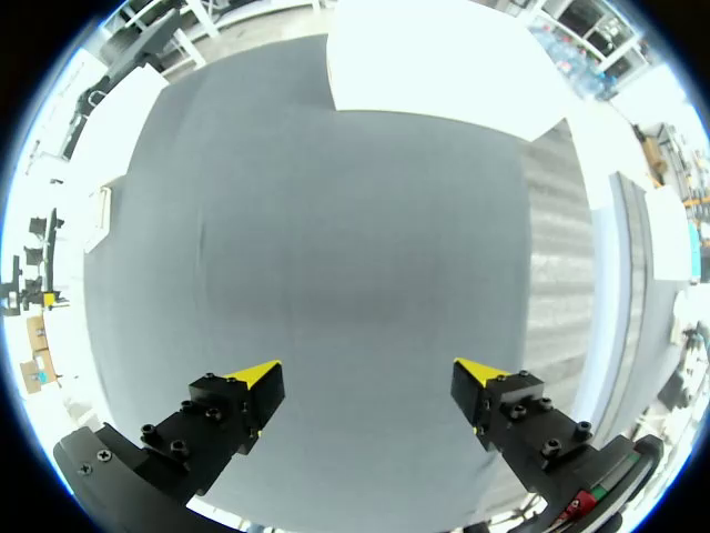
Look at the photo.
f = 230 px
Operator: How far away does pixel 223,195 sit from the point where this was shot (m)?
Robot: 0.324 metres
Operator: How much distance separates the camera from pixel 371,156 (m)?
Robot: 0.324 metres
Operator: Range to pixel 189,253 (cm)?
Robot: 32.4 centimetres
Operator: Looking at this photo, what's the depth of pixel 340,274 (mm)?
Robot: 324 millimetres
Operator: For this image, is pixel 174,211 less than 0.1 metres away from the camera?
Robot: no
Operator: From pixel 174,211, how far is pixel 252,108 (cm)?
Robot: 24.4 centimetres
